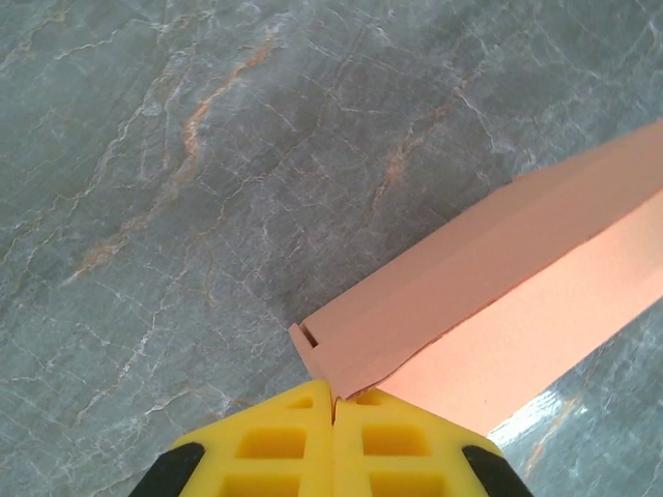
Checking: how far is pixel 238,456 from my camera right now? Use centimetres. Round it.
~6 centimetres
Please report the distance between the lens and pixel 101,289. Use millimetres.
~209 millimetres
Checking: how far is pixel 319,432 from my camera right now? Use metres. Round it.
~0.07 metres
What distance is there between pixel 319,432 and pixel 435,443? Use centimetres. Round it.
~2 centimetres
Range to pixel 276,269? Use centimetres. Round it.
~22 centimetres
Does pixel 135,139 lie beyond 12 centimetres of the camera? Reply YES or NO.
YES
